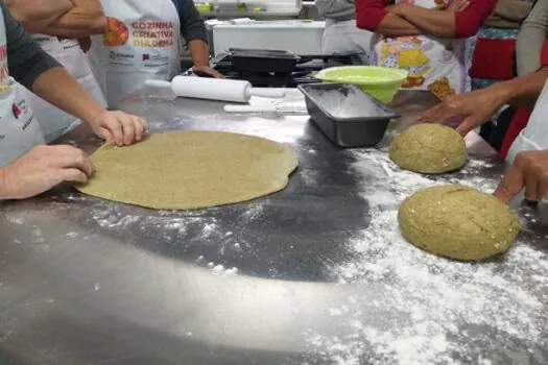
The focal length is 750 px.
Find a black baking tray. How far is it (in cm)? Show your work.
Position in the image: (347, 114)
Endpoints: (298, 87), (385, 131)
Apparent span = √((385 − 298)² + (131 − 87)²) = 97 px
Physical span ≈ 22.6 cm
Depth = focal length × physical span / apparent span = 750 × 22.6 / 97 = 174.7 cm
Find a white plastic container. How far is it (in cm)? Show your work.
Position in the image: (270, 35)
Endpoints: (213, 37), (323, 35)
Apparent span = √((323 − 213)² + (37 − 35)²) = 110 px
Physical span ≈ 51.2 cm
Depth = focal length × physical span / apparent span = 750 × 51.2 / 110 = 349.1 cm
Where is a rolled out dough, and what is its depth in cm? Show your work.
Position in the image: (190, 170)
Endpoints: (77, 187), (296, 164)
Apparent span = √((296 − 77)² + (187 − 164)²) = 220 px
Physical span ≈ 45.5 cm
Depth = focal length × physical span / apparent span = 750 × 45.5 / 220 = 155.1 cm
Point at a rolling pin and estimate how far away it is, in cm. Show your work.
Position in the image: (215, 89)
Endpoints: (145, 82), (284, 94)
Apparent span = √((284 − 145)² + (94 − 82)²) = 140 px
Physical span ≈ 36.5 cm
Depth = focal length × physical span / apparent span = 750 × 36.5 / 140 = 195.5 cm
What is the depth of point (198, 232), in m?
1.36
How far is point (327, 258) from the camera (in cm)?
129.8
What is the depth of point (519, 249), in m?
1.32
